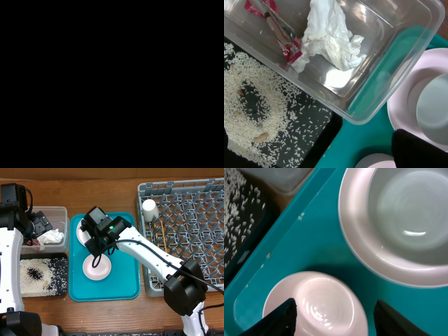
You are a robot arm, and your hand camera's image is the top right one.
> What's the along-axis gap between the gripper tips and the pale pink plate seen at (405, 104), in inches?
Looks like 7.3 inches.
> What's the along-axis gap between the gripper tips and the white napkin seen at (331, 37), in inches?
Looks like 7.5 inches.
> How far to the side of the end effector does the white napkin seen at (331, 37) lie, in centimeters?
3.3 centimeters to the right, roughly.
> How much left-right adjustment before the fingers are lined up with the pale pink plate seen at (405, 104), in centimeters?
Just about 17.2 centimeters to the right.
